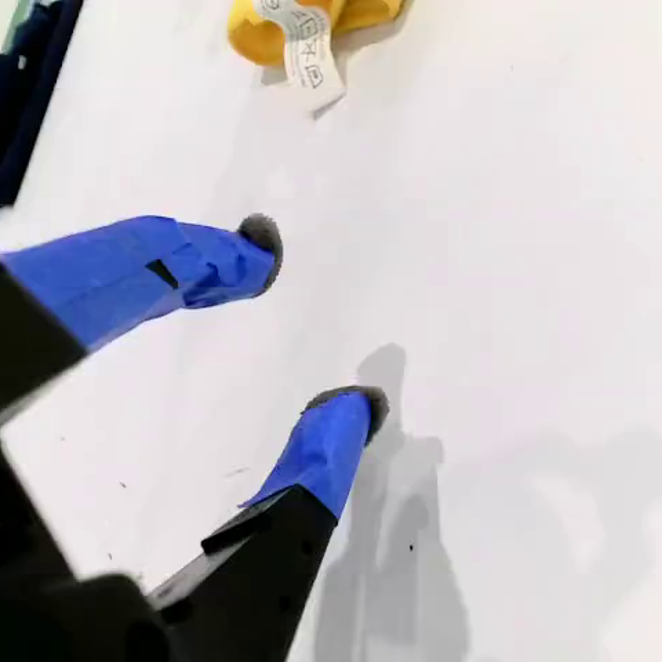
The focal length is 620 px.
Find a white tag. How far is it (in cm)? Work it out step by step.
Pixel: (311, 65)
Edges: (284, 56), (330, 35)
Apparent size = sqrt((330 - 284)**2 + (56 - 35)**2) = 51 px
True size ~ 1.9 cm
Depth = focal length * true size / apparent size = 620 * 1.9 / 51 = 23.1 cm
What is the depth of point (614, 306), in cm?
14.5
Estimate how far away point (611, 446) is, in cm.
13.7
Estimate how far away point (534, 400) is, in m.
0.152
